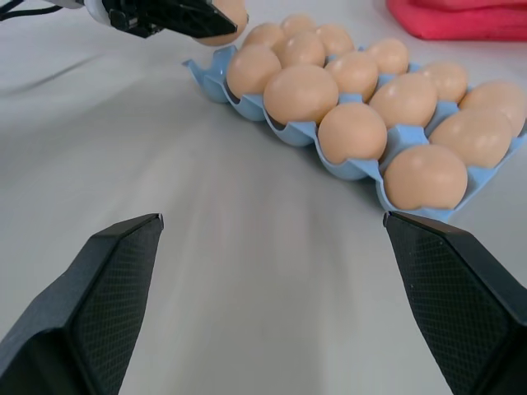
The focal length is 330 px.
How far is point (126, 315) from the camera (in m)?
0.074
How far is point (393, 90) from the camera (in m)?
0.230
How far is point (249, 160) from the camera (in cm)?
23.8
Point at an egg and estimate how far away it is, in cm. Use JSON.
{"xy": [300, 94], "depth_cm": 21.5}
